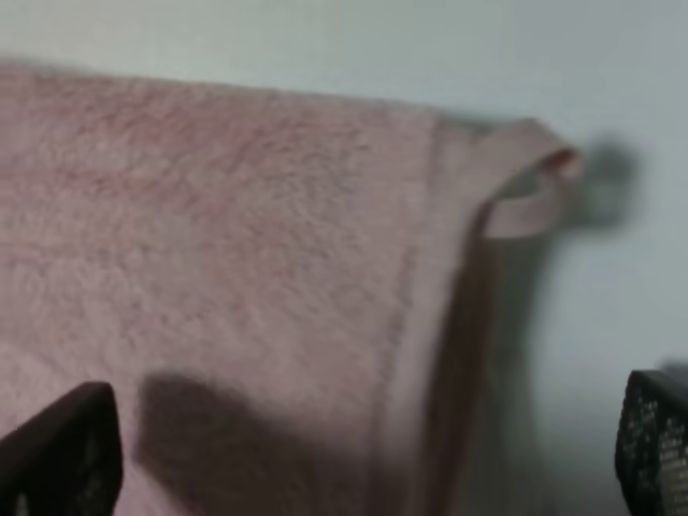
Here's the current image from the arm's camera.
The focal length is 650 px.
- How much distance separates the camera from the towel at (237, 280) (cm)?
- 12.3 cm
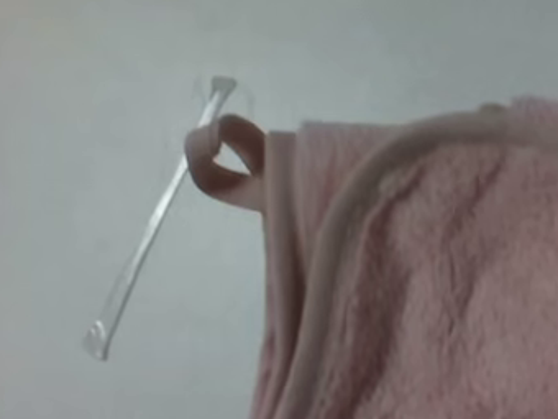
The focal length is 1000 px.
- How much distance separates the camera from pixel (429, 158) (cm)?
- 18.2 cm
